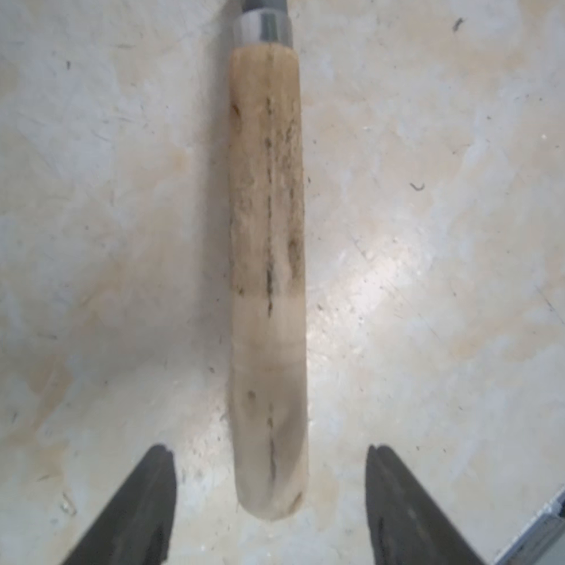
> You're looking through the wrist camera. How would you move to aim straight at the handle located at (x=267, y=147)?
Move the gripper 0.2cm right and 6.2cm up.
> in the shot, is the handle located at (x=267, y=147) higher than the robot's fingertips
Yes.
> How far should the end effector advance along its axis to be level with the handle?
Roughly 3.9cm ahead of the tips.
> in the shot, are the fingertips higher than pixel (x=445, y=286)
No.
